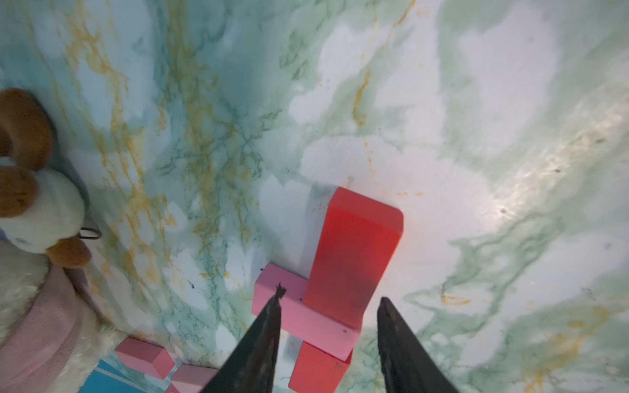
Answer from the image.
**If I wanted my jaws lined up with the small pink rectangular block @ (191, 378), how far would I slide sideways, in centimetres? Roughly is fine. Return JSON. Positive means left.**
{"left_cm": 13}

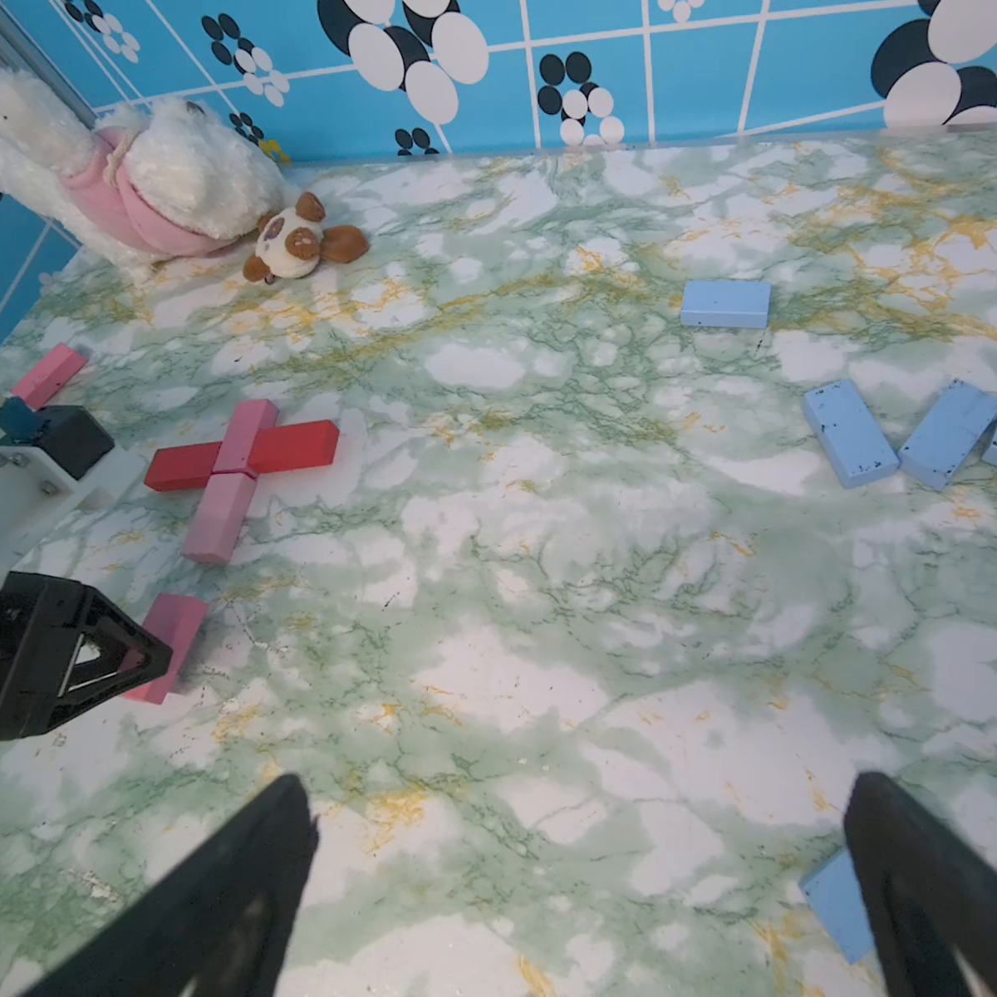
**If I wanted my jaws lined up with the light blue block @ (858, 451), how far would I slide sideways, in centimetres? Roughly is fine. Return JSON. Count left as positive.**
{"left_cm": -17}

